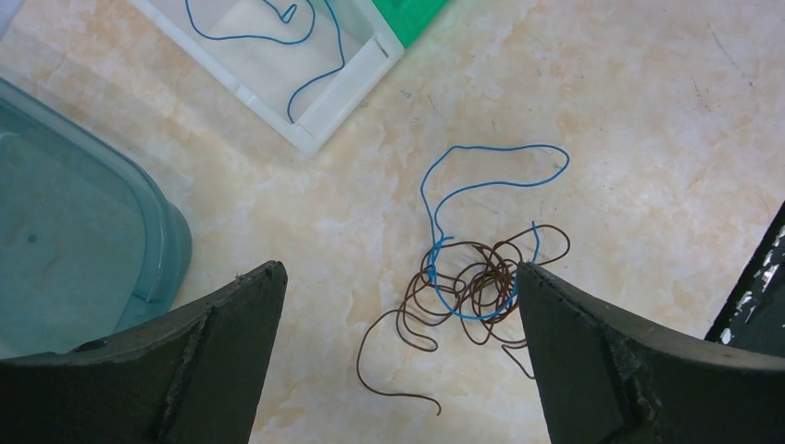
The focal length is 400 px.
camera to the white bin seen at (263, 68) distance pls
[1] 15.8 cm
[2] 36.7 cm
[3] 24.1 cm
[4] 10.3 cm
[2]
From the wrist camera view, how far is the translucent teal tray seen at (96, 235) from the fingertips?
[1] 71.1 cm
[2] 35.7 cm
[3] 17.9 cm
[2]
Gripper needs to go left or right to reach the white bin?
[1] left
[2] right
[1]
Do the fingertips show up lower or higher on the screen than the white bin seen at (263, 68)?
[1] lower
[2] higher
[1]
